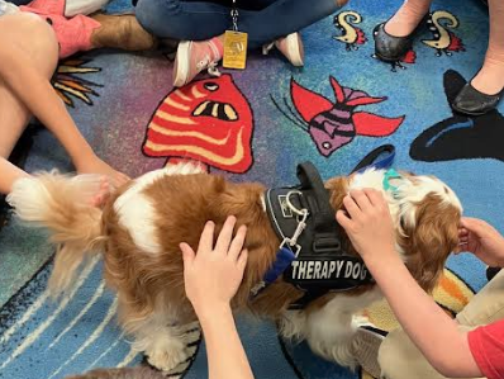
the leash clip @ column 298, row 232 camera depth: 1.52 m
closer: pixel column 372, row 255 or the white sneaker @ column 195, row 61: pixel column 372, row 255
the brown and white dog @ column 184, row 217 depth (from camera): 1.51 m
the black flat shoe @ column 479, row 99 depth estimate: 2.27 m
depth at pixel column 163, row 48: 2.37 m
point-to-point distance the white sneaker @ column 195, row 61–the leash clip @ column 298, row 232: 0.86 m
